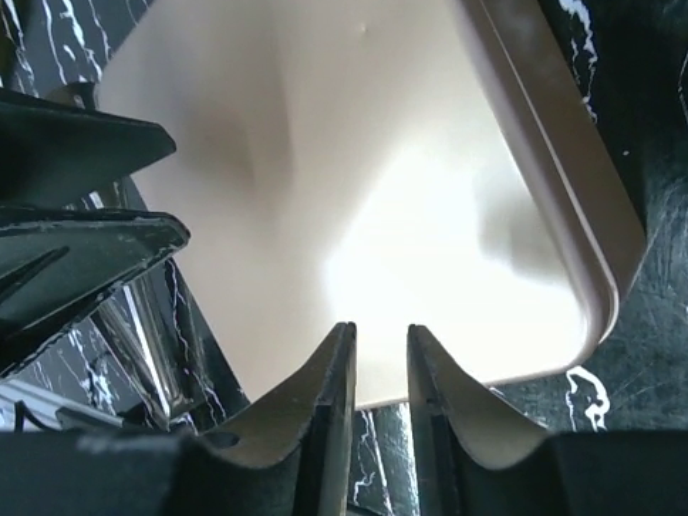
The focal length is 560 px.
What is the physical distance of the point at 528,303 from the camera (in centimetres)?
17.0

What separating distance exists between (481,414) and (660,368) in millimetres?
179

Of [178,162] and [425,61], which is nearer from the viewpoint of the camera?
[425,61]

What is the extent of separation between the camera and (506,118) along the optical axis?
0.153m

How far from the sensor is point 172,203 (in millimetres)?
259

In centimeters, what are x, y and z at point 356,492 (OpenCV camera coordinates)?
(0.9, 16.2, 38.2)

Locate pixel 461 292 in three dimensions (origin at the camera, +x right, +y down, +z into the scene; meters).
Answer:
(0.039, 0.011, 0.183)

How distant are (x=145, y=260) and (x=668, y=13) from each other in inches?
7.53

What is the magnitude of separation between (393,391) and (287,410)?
140 mm

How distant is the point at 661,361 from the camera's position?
219 mm

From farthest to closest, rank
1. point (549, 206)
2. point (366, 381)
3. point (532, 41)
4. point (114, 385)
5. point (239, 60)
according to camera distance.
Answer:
point (114, 385) > point (366, 381) > point (239, 60) > point (532, 41) > point (549, 206)

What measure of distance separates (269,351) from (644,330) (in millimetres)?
162

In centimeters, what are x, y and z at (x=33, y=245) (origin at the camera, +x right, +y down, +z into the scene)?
(-9.1, -0.4, 17.1)

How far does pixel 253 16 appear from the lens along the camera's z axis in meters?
0.191

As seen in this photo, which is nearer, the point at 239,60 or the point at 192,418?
the point at 239,60

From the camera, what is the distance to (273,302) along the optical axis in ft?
0.792

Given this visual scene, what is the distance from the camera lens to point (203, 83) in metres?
0.217

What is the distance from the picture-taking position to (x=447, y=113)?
16.2 cm

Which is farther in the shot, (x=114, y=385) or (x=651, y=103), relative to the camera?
(x=114, y=385)

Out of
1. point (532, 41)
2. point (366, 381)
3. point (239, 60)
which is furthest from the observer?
point (366, 381)

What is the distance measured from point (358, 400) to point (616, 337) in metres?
0.112

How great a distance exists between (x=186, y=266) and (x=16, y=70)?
269mm

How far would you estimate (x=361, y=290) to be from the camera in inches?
8.21
